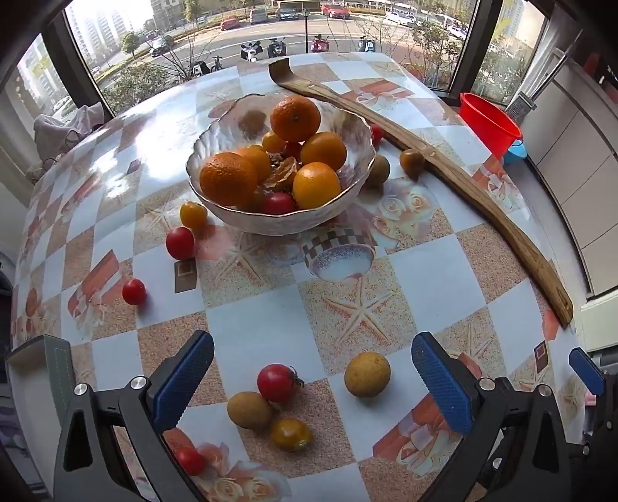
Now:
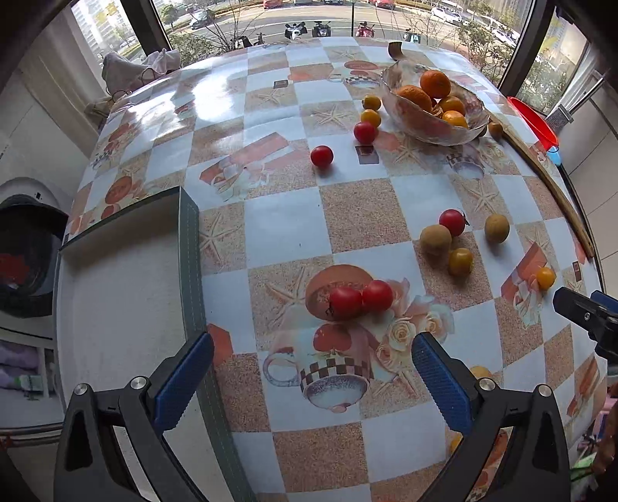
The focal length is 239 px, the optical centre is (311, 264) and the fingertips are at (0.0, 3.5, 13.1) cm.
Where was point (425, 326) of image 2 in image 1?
[253, 488]
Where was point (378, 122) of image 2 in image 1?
[204, 216]
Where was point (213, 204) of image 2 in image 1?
[76, 341]
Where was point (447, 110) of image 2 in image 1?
[306, 163]
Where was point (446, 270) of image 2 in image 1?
[273, 440]
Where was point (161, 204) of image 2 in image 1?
[37, 348]
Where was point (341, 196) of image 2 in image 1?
[155, 343]
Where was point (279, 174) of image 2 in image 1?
[110, 312]
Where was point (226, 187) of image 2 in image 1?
[81, 323]
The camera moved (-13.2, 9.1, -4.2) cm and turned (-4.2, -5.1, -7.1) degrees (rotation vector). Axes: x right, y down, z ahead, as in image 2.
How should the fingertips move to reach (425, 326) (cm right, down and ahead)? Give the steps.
Match in image 1: (253, 488)
Lens distortion: too large to triangulate
Depth ≈ 15.9 cm
Right of the camera ≈ 8.5 cm
Down from the camera ≈ 4.6 cm
From the fingertips = (right, down, depth) − fingertips = (8.5, 4.6, 15.9) − (0.0, 3.5, 13.1) = (8.5, 1.1, 2.8) cm
Between the fingers? no
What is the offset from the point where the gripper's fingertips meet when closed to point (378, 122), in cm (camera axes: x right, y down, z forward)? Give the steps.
Match in image 1: (204, 216)
Lens distortion: too large to triangulate
Depth ≈ 20.8 cm
Right of the camera ≈ 6.9 cm
Down from the camera ≈ -14.5 cm
From the fingertips = (right, down, depth) − fingertips = (6.9, -14.5, 20.8) − (0.0, 3.5, 13.1) = (6.9, -18.0, 7.7) cm
Between the fingers? no
